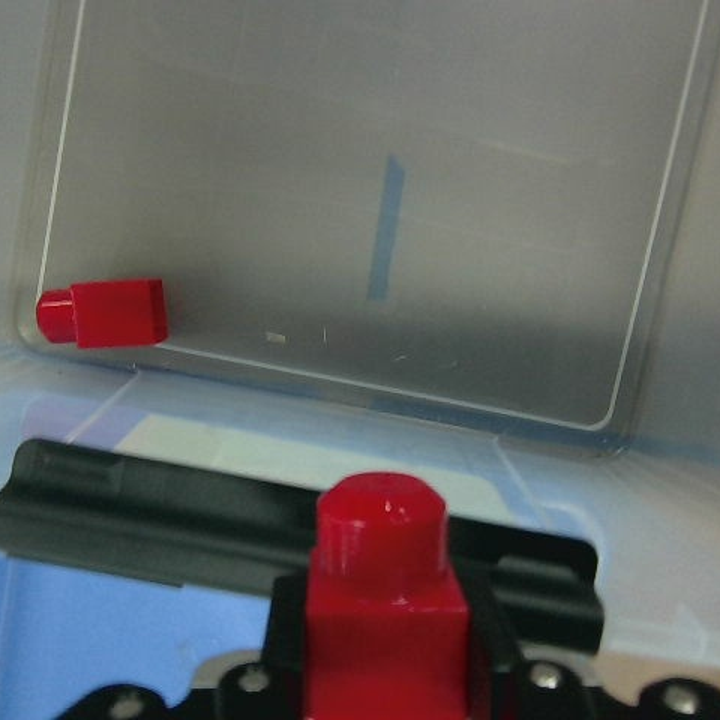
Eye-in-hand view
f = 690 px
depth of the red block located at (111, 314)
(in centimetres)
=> The red block located at (111, 314) sits about 32.9 centimetres away.
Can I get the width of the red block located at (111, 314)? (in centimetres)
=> I'd estimate 3.0 centimetres.
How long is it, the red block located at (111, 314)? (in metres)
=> About 0.061 metres, I think.
